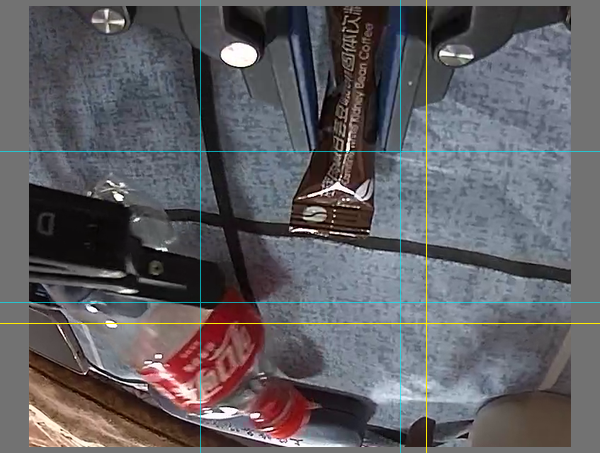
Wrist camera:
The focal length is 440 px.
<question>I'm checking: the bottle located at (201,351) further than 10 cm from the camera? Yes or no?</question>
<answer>Yes</answer>
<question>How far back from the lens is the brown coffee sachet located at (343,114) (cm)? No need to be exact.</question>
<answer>11</answer>
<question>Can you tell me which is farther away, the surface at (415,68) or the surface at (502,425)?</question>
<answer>surface at (502,425)</answer>
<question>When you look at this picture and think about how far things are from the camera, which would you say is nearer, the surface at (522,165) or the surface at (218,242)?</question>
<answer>surface at (522,165)</answer>
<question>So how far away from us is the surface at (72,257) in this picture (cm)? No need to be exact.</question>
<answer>10</answer>
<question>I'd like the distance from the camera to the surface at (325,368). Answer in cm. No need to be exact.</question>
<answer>23</answer>
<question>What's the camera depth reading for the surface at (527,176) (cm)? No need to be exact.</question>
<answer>13</answer>
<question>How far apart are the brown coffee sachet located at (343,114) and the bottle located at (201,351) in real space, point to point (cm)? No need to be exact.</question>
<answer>11</answer>
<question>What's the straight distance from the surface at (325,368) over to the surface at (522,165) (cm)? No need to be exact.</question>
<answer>15</answer>
